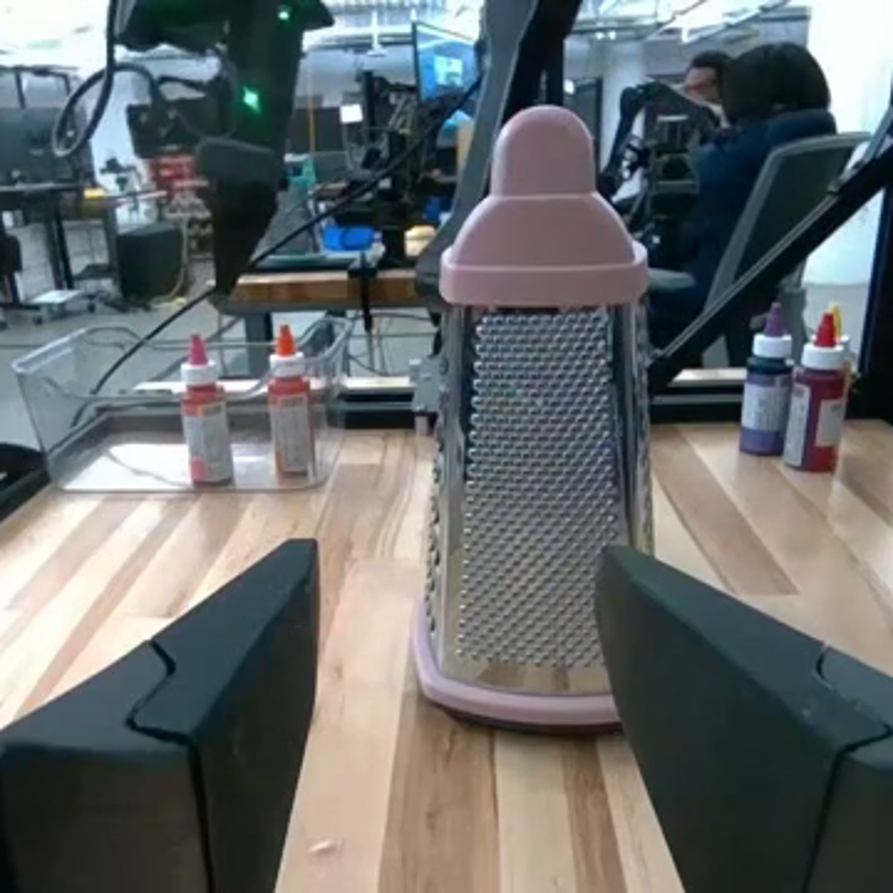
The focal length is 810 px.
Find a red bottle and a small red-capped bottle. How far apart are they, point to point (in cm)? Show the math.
Red bottle: pixel (817, 417), depth ≈ 60.2 cm
Small red-capped bottle: pixel (204, 413), depth ≈ 63.6 cm
Offset across the image ≈ 46.8 cm
Depth offset = 63.6 - 60.2 = 3.4 cm
Total distance = sqrt(offset across the image^2 + depth offset^2) = sqrt(46.8^2 + 3.4^2) = 46.9 cm
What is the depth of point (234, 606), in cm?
8.4
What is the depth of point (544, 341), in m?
0.313
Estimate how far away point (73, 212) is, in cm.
427.6
